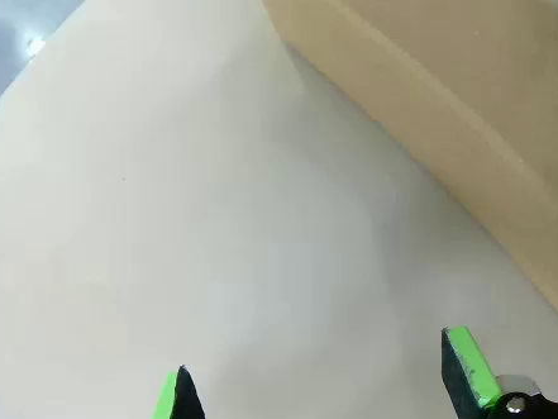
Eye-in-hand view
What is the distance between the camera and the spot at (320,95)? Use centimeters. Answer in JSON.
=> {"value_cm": 25.7}
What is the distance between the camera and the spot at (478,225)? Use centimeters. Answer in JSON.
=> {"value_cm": 22.9}
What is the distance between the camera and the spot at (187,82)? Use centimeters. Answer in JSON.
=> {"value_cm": 27.5}
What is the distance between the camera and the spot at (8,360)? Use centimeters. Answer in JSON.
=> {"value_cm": 28.1}
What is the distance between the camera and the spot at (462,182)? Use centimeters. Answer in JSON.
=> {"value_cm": 20.2}
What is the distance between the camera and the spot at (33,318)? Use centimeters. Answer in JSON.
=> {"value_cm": 28.0}
